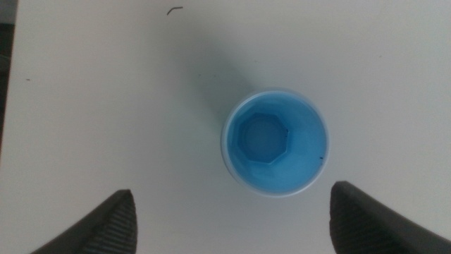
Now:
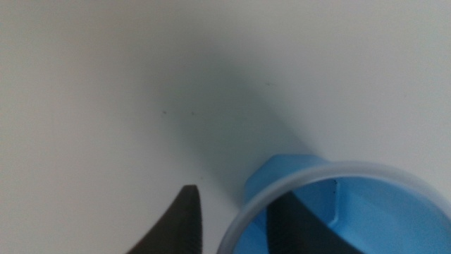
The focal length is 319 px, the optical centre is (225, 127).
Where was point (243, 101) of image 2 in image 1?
[240, 74]
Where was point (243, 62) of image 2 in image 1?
[240, 54]
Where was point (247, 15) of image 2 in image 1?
[243, 31]
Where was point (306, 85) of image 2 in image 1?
[272, 66]
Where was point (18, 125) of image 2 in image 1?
[122, 83]
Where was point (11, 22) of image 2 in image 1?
[122, 30]
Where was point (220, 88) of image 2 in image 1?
[228, 67]
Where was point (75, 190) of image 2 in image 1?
[149, 118]
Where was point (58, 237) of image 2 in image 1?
[138, 143]
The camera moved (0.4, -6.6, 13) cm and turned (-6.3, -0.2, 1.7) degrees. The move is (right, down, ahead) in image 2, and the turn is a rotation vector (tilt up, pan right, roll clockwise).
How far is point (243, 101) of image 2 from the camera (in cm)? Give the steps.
In image 1: (240, 74)
Lens distortion: small
With the camera's turn undone = (240, 74) rotated by (6.3, 0.2, -1.7) degrees = (239, 37)
Parallax in y = 37 - 101 = -64 px
Pixels from centre = 37 - 127 = -90 px
Depth = (focal length * move down - pixels from centre * move ahead) / parallax = (319 * (-6.6) - (-90) * 13) / (-64) = (-2105.4 - (-1170)) / (-64) = -935.4 / (-64) = 14.6 cm
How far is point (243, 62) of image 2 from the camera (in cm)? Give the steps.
In image 1: (240, 54)
Lens distortion: small
With the camera's turn undone = (240, 54) rotated by (6.3, 0.2, -1.7) degrees = (239, 16)
Parallax in y = 16 - 62 = -46 px
Pixels from centre = 16 - 127 = -111 px
Depth = (focal length * move down - pixels from centre * move ahead) / parallax = (319 * (-6.6) - (-111) * 13) / (-46) = (-2105.4 - (-1443)) / (-46) = -662.4 / (-46) = 14.4 cm
